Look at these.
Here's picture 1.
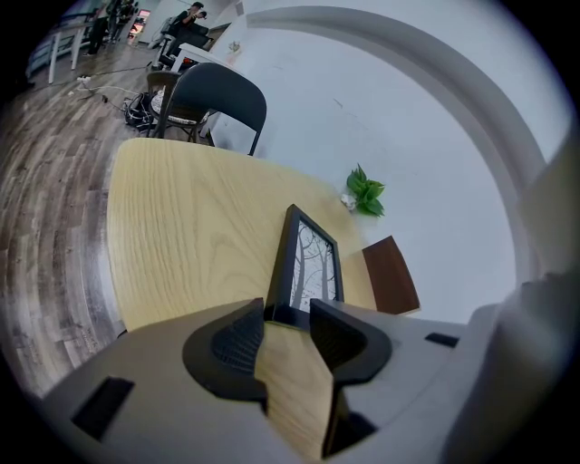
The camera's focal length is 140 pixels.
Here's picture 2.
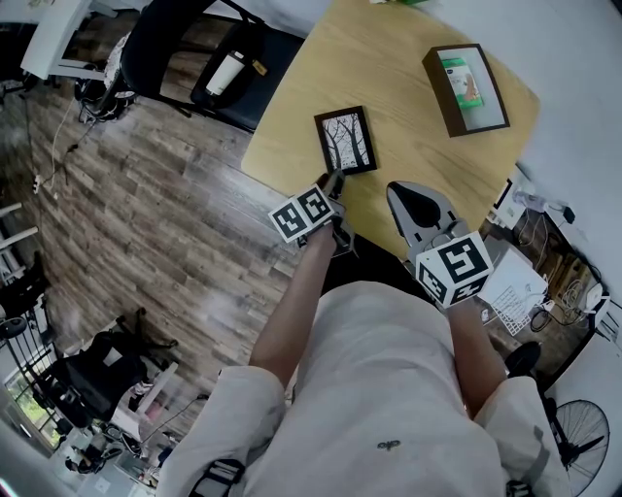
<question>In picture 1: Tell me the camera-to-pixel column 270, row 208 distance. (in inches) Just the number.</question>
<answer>7.3</answer>
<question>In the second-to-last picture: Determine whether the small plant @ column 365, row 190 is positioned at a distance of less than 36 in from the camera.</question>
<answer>Yes.</answer>
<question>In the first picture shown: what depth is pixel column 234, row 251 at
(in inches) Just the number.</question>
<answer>4.7</answer>
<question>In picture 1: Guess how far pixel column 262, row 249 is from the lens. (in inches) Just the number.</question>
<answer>5.6</answer>
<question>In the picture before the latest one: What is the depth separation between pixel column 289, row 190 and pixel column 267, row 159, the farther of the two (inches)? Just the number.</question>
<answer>20.0</answer>
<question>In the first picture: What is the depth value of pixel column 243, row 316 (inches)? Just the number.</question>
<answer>3.2</answer>
